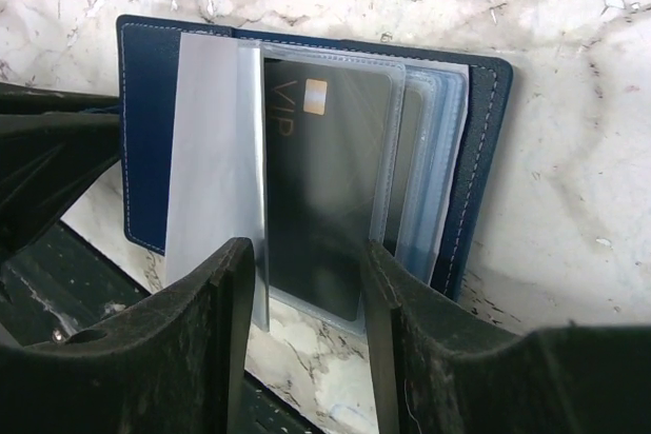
Operator: Is the gripper more to the left than the card holder at x=150, y=37 is?
Robot: No.
Operator: Distance, please: fingertips to the black credit card at x=327, y=103. Answer in a sentence.
Robot: From the end effector fingertips to the black credit card at x=327, y=103 it is 4.7 cm.
Operator: what's the forward distance to the card holder at x=150, y=37 from the fingertips along the gripper's pointing direction
Answer in a sentence.
Robot: Along the gripper's pointing direction, the card holder at x=150, y=37 lies ahead of the fingertips by 7.9 cm.
